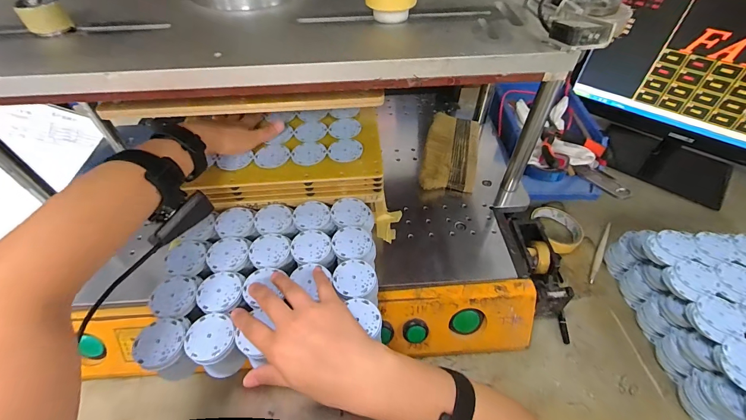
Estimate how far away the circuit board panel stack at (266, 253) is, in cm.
40.0
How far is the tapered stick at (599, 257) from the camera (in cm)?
54.7
